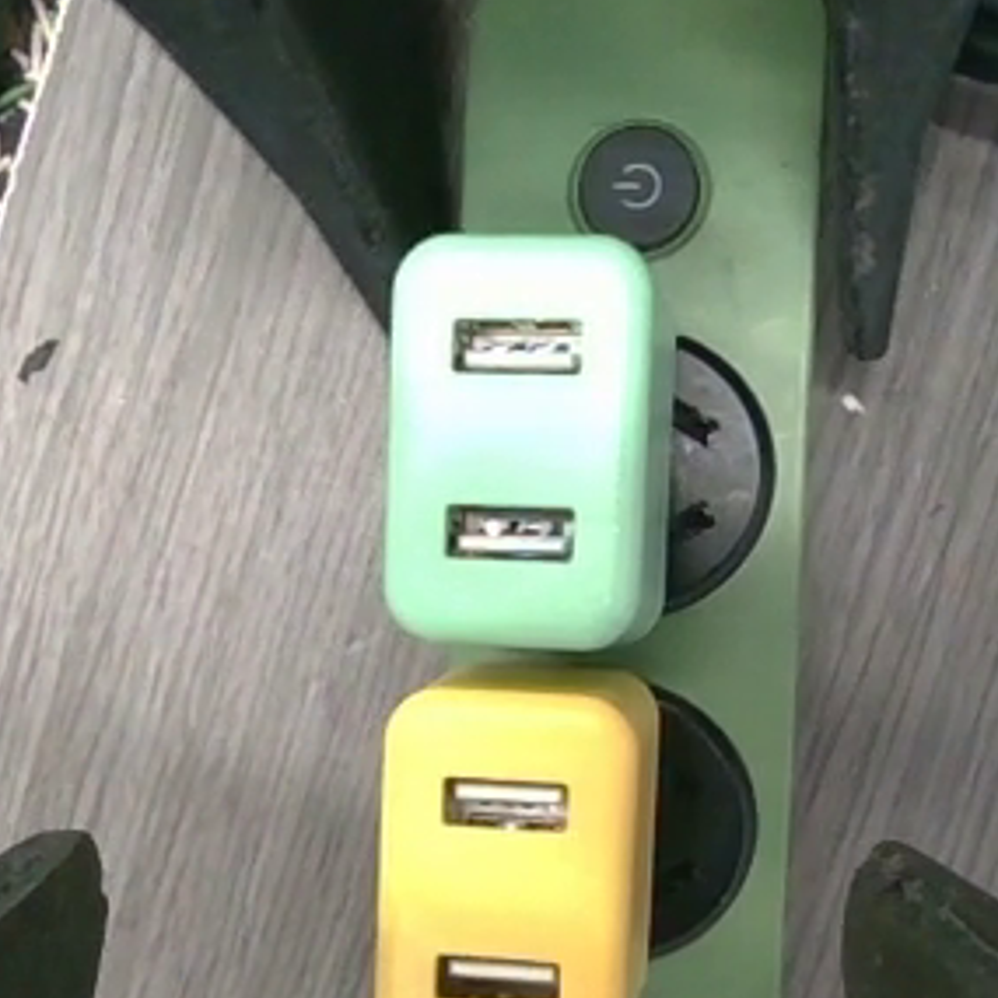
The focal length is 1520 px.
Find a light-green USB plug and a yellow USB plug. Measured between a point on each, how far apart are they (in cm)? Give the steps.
Light-green USB plug: pixel (534, 337), depth ~ 14.6 cm
Yellow USB plug: pixel (513, 915), depth ~ 15.0 cm
Gap across the image ~ 5.6 cm
Depth gap = 15.0 - 14.6 = 0.4 cm
Total distance = sqrt(gap across the image**2 + depth gap**2) = sqrt(5.6**2 + 0.4**2) = 5.6 cm
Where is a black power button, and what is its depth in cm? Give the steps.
Position in the image: (635, 173)
Opposite edges: (583, 162), (697, 206)
Size in pixels = sqrt((697 - 583)**2 + (206 - 162)**2) = 122 px
Real size ~ 1.5 cm
Depth = focal length * real size / size in pixels = 1520 * 1.5 / 122 = 18.7 cm
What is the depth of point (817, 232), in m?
0.19
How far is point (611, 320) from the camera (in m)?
0.14
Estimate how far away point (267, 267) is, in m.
0.22
